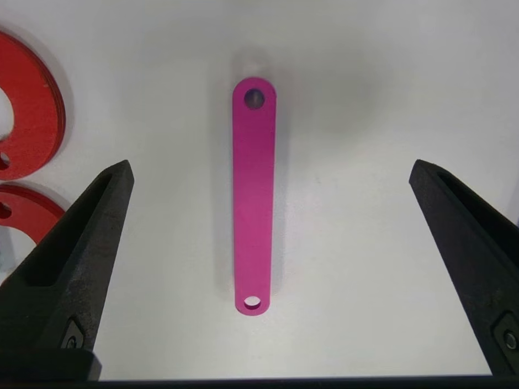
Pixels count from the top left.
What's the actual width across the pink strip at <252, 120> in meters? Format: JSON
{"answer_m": 0.019}
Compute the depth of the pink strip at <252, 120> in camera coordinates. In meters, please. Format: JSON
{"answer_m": 0.162}
